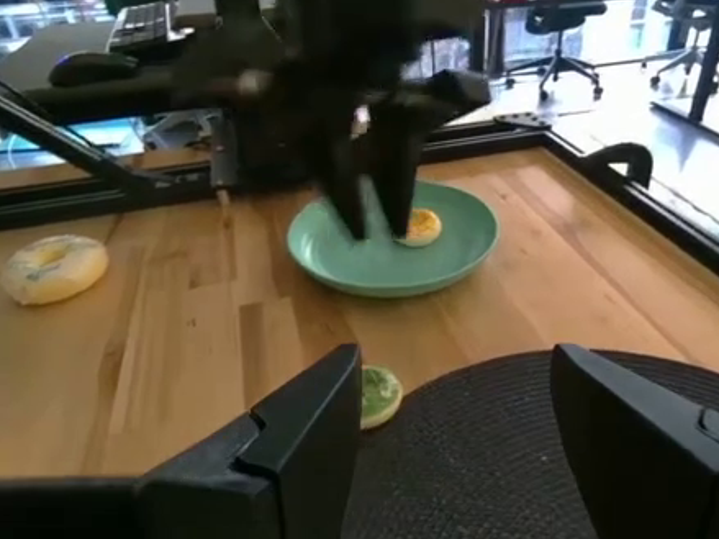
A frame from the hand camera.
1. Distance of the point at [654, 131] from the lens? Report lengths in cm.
292.6
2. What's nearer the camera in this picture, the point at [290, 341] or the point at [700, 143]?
point at [290, 341]
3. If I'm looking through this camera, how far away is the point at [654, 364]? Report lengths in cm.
36.0
